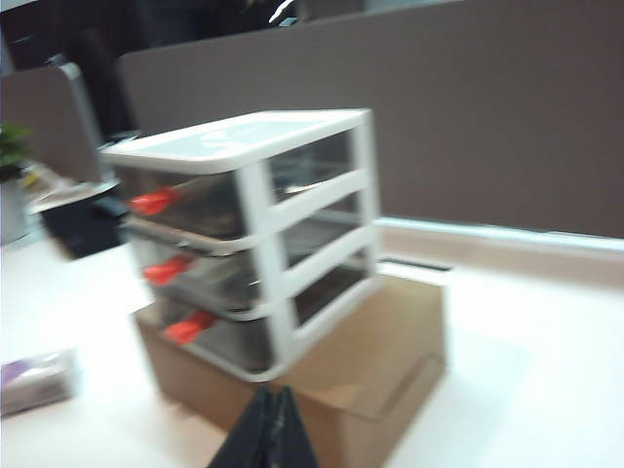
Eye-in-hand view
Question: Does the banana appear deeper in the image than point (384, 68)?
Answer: The camera can't see the banana from here.

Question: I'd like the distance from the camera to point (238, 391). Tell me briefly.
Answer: Point (238, 391) lies at roughly 0.332 metres from the camera.

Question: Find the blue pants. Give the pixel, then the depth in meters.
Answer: The camera can't see the blue pants from here.

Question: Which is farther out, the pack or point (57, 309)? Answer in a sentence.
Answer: Between point (57, 309) and the pack, the one that lies farther from the camera is point (57, 309).

